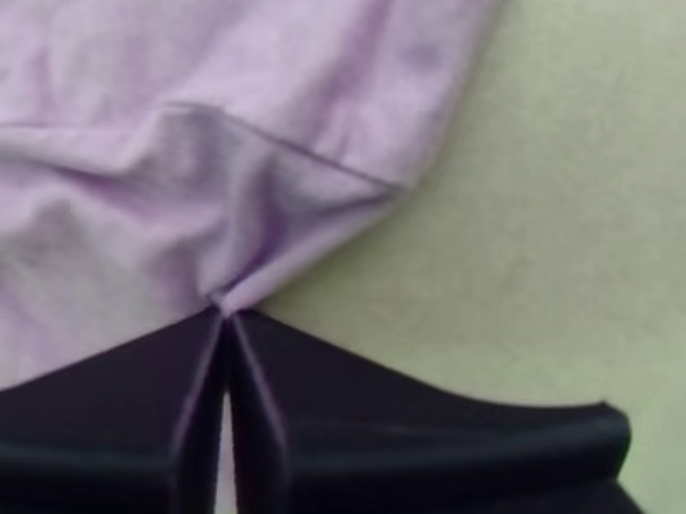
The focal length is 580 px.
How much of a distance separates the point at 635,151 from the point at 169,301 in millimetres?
97

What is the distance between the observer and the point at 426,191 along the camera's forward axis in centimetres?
10.5

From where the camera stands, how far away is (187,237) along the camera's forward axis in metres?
0.103

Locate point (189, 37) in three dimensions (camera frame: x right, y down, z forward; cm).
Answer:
(-2.7, -3.9, 9.5)

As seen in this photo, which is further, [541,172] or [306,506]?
[541,172]

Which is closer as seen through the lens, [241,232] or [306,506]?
[306,506]

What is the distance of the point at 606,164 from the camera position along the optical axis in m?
0.102

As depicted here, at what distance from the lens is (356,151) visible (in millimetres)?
100

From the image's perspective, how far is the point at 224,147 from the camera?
0.319 ft

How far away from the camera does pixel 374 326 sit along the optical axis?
115 mm

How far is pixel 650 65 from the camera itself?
9.6 centimetres

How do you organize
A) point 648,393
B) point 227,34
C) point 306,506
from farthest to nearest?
point 648,393 → point 227,34 → point 306,506

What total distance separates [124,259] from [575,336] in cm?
9.4

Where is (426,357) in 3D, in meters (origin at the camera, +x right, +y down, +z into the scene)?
(0.018, 0.021, 0.117)

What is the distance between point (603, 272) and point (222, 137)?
0.262ft

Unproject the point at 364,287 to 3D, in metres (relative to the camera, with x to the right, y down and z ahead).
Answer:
(0.004, 0.006, 0.112)

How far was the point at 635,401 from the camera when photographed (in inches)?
4.75

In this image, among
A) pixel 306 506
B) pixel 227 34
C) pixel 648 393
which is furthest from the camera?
pixel 648 393

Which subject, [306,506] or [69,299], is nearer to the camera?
[306,506]

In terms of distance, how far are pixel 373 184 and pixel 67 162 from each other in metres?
0.057

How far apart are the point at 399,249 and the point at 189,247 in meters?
0.039

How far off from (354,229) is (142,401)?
0.058 meters

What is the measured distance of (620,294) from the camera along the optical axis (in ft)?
0.366
